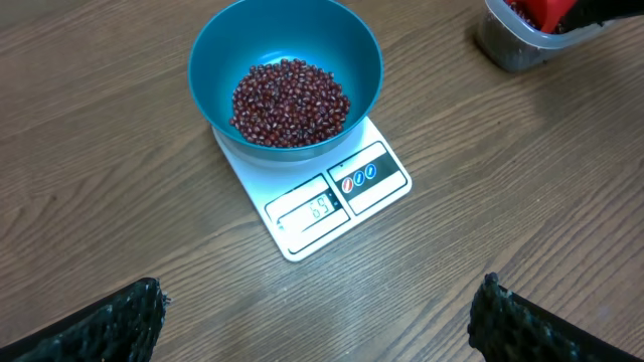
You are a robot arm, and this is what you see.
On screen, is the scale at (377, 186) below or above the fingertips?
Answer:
The scale at (377, 186) appears above the fingertips in the photo.
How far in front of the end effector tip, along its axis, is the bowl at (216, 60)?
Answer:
Around 0.258m forward.
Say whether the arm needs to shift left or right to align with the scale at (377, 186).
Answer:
Going by the photo, right.
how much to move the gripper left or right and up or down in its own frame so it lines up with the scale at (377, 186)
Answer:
The gripper should go 0.056m to the right and 0.081m down.
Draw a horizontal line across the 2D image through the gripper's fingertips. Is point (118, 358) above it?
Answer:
No.
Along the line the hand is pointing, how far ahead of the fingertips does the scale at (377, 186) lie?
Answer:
0.230m forward.
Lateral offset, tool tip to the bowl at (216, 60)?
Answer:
Just about 0.101m to the left.
